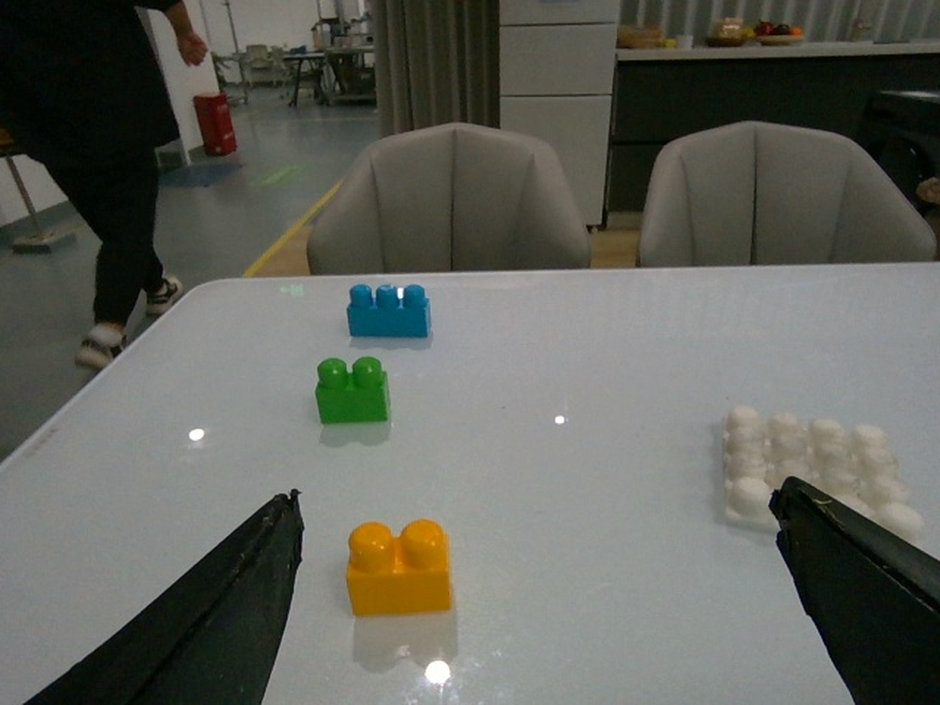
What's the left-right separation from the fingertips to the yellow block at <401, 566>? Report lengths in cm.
Left: 5.0 cm
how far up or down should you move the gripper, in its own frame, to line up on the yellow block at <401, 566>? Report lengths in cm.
Down: 21.8 cm
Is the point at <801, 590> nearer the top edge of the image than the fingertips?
Nope
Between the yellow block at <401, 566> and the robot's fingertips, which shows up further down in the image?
The yellow block at <401, 566>
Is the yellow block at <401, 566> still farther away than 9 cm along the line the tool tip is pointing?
Yep
